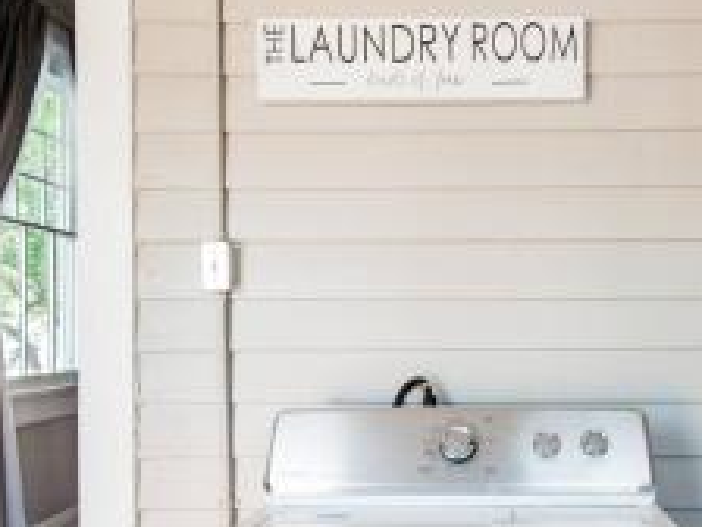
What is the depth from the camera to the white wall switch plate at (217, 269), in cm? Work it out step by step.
Edge pixels: (217, 239), (217, 292)
Real size parallel to the image plane ≈ 12.0 cm
Size in pixels = 292 - 239 = 53 px
Focal length ≈ 910 px
Depth = focal length * real size / size in pixels = 910 * 12.0 / 53 = 206.0 cm
